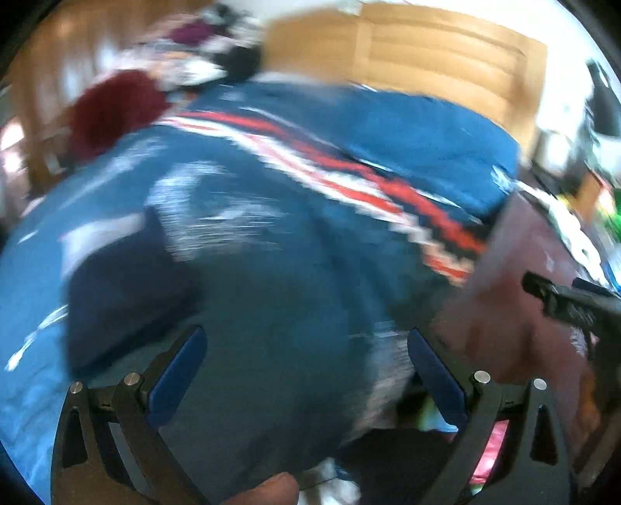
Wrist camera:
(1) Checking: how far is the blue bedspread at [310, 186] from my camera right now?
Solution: 0.439 metres
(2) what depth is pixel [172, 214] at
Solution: 0.420 metres
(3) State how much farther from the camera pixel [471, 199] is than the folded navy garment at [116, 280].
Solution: 0.066 metres
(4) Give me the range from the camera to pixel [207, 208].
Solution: 0.425 metres
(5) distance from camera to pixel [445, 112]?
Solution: 0.412 metres
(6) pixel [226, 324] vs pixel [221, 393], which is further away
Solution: pixel [226, 324]
